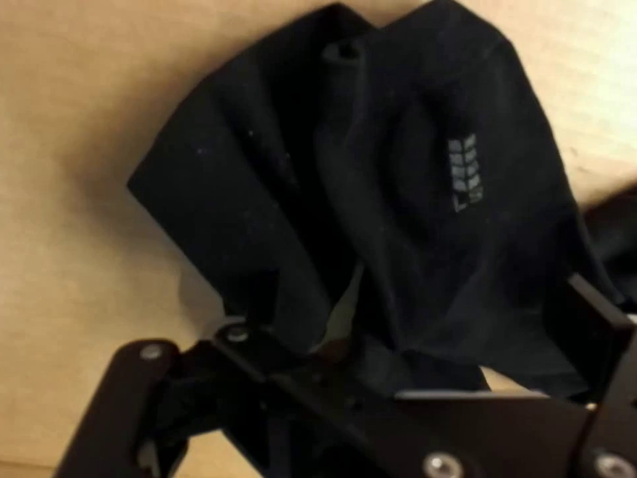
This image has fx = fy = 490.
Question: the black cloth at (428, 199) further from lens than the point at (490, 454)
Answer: Yes.

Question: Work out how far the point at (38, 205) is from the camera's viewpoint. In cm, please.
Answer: 17.9

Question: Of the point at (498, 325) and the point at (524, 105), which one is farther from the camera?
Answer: point at (498, 325)

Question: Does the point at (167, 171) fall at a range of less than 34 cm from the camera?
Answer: Yes.

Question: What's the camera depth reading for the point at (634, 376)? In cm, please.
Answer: 9.1

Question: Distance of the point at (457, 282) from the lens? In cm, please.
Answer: 16.5

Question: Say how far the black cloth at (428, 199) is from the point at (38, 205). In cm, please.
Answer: 13.9

